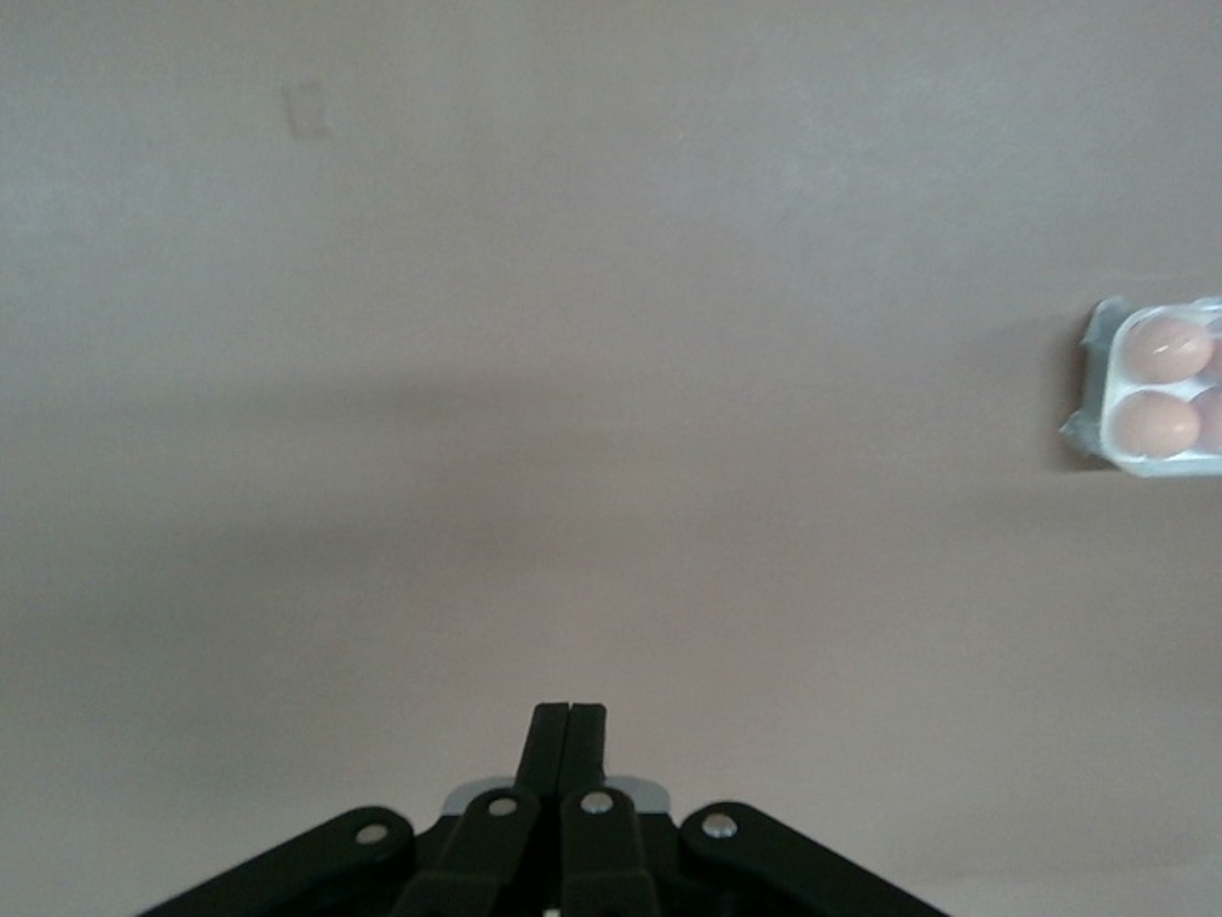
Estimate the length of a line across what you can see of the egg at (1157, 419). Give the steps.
Physical size ≈ 3.9 cm
Opposite edges: (1157, 392), (1157, 457)
Size in the image = 457 - 392 = 65 px
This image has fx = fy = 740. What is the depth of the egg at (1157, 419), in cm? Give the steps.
Depth = focal length · physical size / size in the image = 740 · 3.9 / 65 = 44.4 cm
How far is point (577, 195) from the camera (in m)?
0.439
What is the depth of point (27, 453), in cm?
47.6
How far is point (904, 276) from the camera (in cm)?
45.7
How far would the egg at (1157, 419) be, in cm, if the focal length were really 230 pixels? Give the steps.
Depth = focal length · physical size / size in the image = 230 · 3.9 / 65 = 13.8 cm
